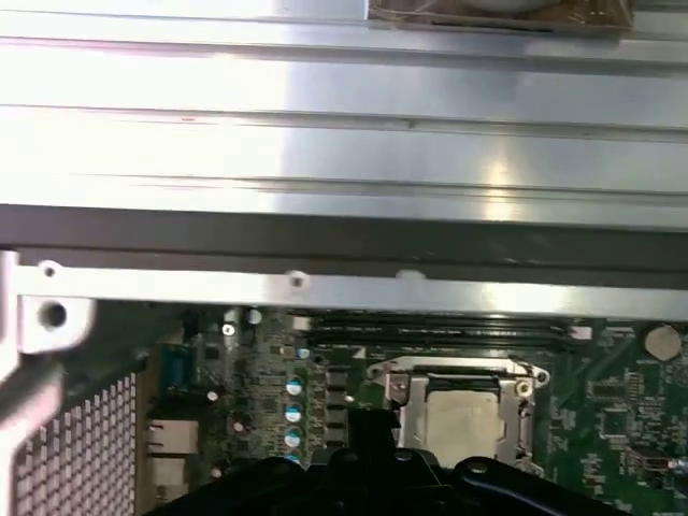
Input: Can you estimate how far the square silvery-grey cpu at x=464, y=417 is from pixel x=375, y=91 in centimetres? A rough figure will do. Tell me briefly.
Output: About 20 cm.
Input: What's the distance from my viewpoint to the square silvery-grey cpu at x=464, y=417 in centimetres? A rough figure will do. Tell me briefly.
Output: That's 23 cm.
Input: Which one's nearer, pixel x=24, y=268 or pixel x=375, y=91? Tell me briefly.
Output: Pixel x=24, y=268 is closer.
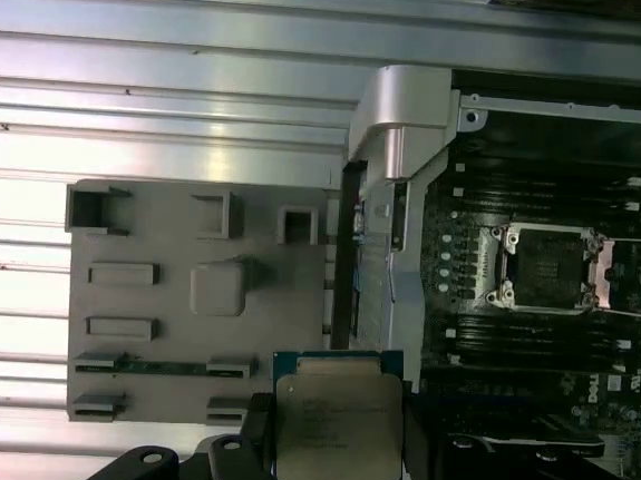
Input: Can you estimate how far the socket at x=545, y=267 is from pixel x=483, y=208 in centimetres? A rough figure will do. Tell me briefly.
Output: About 7 cm.
Input: What's the distance from my viewpoint to pixel x=75, y=335 in centimetres? A rough figure will do. Tell me briefly.
Output: That's 37 cm.
Input: Which one's nearer, pixel x=483, y=208 or pixel x=324, y=418? Tell me briefly.
Output: Pixel x=324, y=418 is closer.
